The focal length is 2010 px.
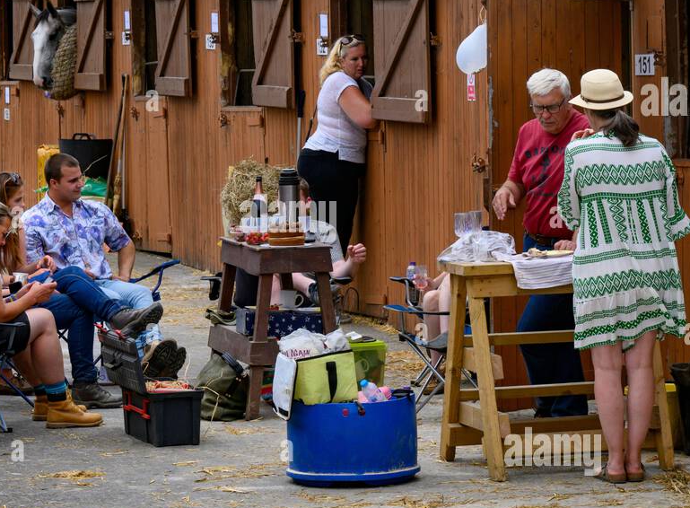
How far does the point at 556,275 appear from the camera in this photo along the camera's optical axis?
9.11 metres

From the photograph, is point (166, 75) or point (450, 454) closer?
point (450, 454)

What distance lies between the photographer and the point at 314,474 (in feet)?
29.0

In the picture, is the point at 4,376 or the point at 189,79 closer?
the point at 4,376

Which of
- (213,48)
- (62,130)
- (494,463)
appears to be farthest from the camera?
(62,130)

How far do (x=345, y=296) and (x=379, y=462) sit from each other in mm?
6071

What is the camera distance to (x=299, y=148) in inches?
617

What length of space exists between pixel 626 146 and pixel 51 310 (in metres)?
3.69

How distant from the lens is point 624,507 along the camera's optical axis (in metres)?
8.37

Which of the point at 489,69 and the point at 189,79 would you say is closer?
the point at 489,69

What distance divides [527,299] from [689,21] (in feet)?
5.58

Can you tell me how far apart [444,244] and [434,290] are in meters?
2.40

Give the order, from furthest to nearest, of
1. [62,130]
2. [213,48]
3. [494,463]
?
1. [62,130]
2. [213,48]
3. [494,463]

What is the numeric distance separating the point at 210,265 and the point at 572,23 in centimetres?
712

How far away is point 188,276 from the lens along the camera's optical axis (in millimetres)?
17312

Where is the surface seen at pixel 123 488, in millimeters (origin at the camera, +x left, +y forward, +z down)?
(978, 8863, 1036)

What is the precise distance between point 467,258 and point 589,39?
2.17 metres

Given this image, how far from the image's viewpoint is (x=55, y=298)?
431 inches

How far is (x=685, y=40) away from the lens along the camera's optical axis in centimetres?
1063

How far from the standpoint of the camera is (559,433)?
9342 millimetres

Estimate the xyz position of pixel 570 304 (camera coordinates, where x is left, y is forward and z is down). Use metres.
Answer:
(-1.08, 9.70, 0.24)

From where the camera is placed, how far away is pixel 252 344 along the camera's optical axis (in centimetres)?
1073

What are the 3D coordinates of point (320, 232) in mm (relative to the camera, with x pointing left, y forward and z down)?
(135, 11228, -123)
